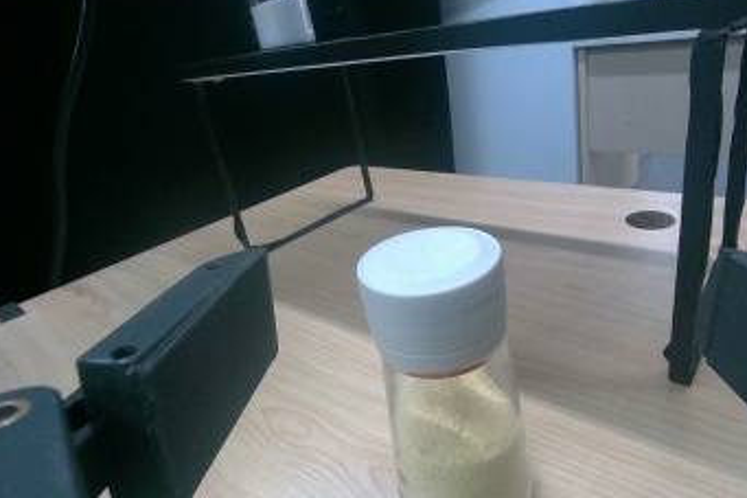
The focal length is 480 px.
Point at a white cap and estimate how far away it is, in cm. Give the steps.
Position in the image: (432, 273)
Edge pixels: (363, 308), (505, 293)
Apparent size = sqrt((505 - 363)^2 + (308 - 293)^2) = 143 px
Physical size: about 6.2 cm
Distance = focal length * physical size / apparent size = 480 * 6.2 / 143 = 20.8 cm
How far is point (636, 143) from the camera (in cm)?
166.6
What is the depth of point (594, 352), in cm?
38.9
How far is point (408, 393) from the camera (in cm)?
21.8
